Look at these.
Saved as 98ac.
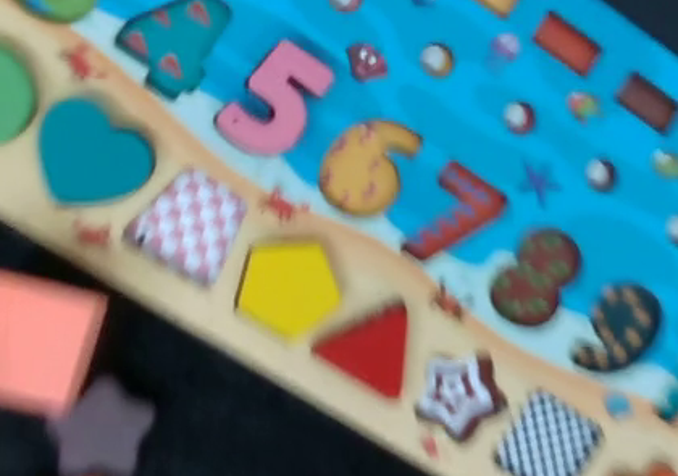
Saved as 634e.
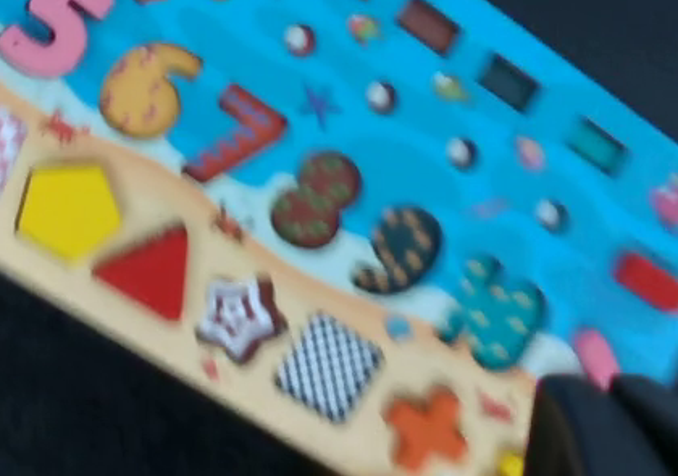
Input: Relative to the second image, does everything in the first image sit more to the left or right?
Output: Right.
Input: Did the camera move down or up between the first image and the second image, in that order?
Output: Down.
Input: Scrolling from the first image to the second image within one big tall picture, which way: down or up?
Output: Down.
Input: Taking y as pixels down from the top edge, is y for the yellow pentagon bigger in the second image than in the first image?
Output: No.
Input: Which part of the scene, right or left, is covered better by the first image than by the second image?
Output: Left.
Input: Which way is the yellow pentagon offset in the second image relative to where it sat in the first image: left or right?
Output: Left.
